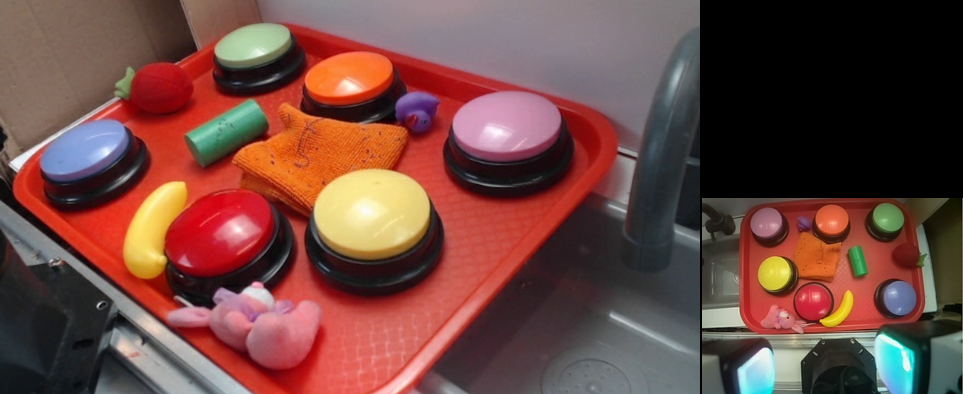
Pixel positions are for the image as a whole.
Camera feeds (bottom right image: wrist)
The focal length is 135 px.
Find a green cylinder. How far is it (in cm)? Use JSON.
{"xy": [857, 261], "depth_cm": 28.2}
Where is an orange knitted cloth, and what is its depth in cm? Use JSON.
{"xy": [816, 259], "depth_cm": 29.0}
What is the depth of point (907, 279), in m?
0.30
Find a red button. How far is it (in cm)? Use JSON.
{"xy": [813, 301], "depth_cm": 27.5}
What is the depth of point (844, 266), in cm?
30.5
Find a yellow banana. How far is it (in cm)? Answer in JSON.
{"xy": [839, 310], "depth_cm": 28.5}
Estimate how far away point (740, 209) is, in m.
0.30
